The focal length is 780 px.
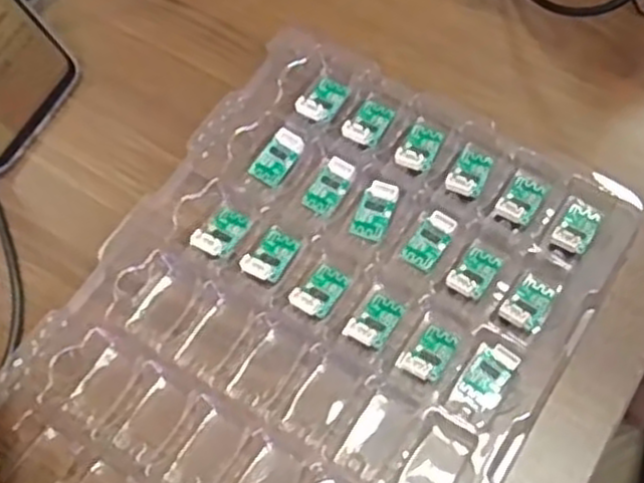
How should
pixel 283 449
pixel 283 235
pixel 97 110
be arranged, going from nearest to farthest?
pixel 283 449 → pixel 283 235 → pixel 97 110

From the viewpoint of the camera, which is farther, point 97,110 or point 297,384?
point 97,110

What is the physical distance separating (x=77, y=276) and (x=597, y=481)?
14.81 inches

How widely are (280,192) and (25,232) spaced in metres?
0.130

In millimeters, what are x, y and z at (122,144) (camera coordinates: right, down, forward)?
(-102, -50, 431)

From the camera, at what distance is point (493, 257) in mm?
371

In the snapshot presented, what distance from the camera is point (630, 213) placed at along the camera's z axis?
371mm

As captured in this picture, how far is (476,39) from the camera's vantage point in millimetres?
429

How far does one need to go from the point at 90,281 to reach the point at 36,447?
0.264 feet

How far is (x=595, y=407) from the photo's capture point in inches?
13.33

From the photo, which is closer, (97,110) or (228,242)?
(228,242)

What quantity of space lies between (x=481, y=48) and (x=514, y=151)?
0.074 meters

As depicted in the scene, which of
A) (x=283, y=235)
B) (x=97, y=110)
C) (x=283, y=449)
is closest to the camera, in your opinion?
(x=283, y=449)

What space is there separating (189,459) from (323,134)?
0.568 ft

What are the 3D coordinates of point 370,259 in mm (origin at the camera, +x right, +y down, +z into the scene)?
(24, 9, 378)

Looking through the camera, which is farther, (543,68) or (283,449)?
(543,68)

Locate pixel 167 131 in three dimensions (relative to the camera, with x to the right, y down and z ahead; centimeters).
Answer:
(-7.9, -5.7, 43.1)

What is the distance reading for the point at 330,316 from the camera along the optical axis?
36.8 cm

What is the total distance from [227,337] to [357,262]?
0.233 ft

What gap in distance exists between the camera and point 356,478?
329mm

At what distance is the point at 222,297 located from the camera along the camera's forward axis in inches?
14.90

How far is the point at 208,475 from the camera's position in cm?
34.8

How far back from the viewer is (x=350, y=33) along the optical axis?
44.2 centimetres
